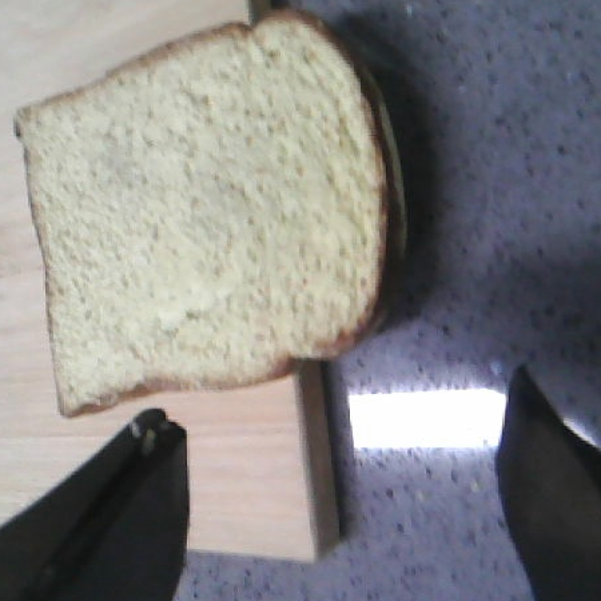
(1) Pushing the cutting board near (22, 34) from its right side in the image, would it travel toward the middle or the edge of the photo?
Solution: the edge
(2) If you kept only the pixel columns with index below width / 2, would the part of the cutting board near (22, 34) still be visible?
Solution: yes
